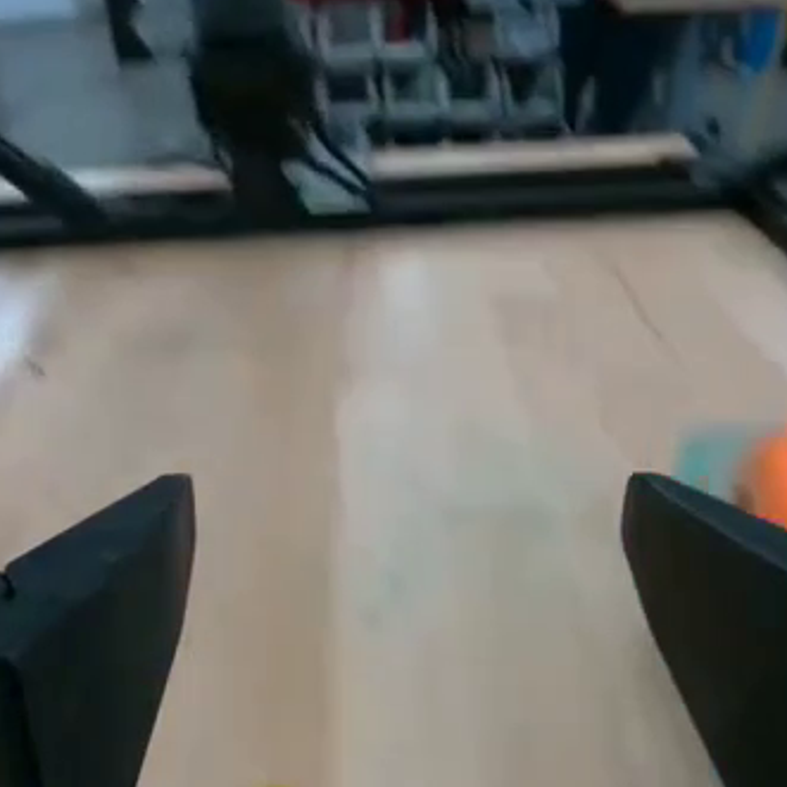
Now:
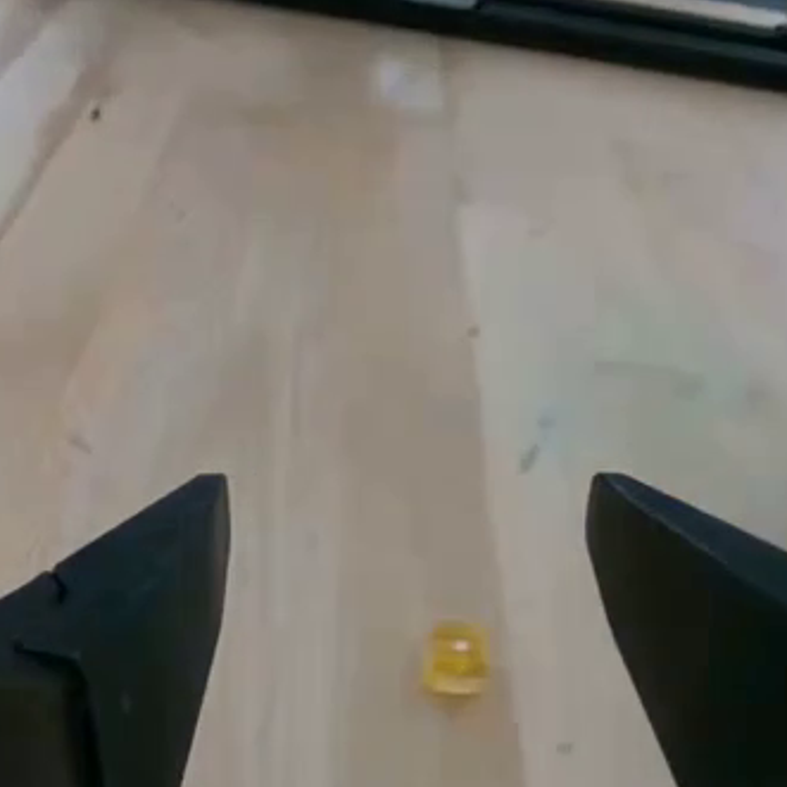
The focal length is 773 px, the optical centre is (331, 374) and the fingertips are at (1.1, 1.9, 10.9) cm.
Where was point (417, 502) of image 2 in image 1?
[264, 671]
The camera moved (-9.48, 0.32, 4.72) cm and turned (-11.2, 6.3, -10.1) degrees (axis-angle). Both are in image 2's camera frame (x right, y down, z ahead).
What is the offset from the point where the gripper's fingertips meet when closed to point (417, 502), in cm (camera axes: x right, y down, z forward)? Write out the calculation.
Same point in image 1: (264, 671)
Lens distortion: small
With the camera's turn undone = (264, 671) rotated by (11.2, -6.3, 10.1) degrees = (146, 489)
Parallax in x = 146 - 417 = -271 px
Pixels from centre = 146 - 331 = -185 px
Depth = (focal length * move right - pixels from centre * move ahead) / parallax = (773 * (-9.48) - (-185) * 4.72) / (-271) = (-7328.04 - (-873.2)) / (-271) = -6454.84 / (-271) = 23.8 cm
Right of the camera = (x - centre x) * depth / focal length = (417 - 331) * 23.8 / 773 = 2.6 cm
Down from the camera = (y - centre y) * depth / focal length = (502 - 374) * 23.8 / 773 = 3.9 cm
From the fingertips = (right, down, depth) - fingertips = (2.6, 3.9, 23.8) - (1.1, 1.9, 10.9) = (1.5, 2.0, 12.9) cm
Between the fingers? no
